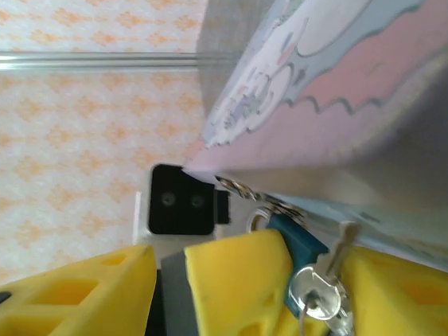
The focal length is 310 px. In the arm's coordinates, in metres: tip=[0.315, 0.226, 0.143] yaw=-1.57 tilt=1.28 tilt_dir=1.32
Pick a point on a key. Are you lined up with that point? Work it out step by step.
Key: pixel (316, 290)
Going straight down, the gripper lands at: (283, 252)
Gap right in the image ≈ 0.009 m
Gap up in the image ≈ -0.008 m
Image right, in the arm's axes = (cos(yaw), sin(yaw)) = (cos(-1.57), sin(-1.57)) = (0.001, -1.000)
Image up, in the arm's axes = (-sin(yaw), cos(yaw)) = (1.000, 0.001)
Move = gap right · image right + gap up · image up = 0.009 · (0.001, -1.000) + (-0.008) · (1.000, 0.001) = (-0.008, -0.009) m
Target = tip + move = (0.315, 0.226) + (-0.008, -0.009) = (0.307, 0.217) m
Length of the move = √((-0.008)² + (-0.009)²) = 0.012 m
Lined up (within 0.02 m)? 0.012 < 0.02, so yes
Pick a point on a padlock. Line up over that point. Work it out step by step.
Padlock: pixel (300, 250)
Going straight down, the gripper lands at: (283, 252)
Gap right in the image ≈ 0.001 m
Gap up in the image ≈ 0.001 m
Image right, in the arm's axes = (cos(yaw), sin(yaw)) = (cos(-1.57), sin(-1.57)) = (0.001, -1.000)
Image up, in the arm's axes = (-sin(yaw), cos(yaw)) = (1.000, 0.001)
Move = gap right · image right + gap up · image up = 0.001 · (0.001, -1.000) + 0.001 · (1.000, 0.001) = (0.001, -0.001) m
Target = tip + move = (0.315, 0.226) + (0.001, -0.001) = (0.316, 0.225) m
Length of the move = √(0.001² + (-0.001)²) = 0.001 m
Lined up already (within 0.02 m)? 0.001 < 0.02, so yes
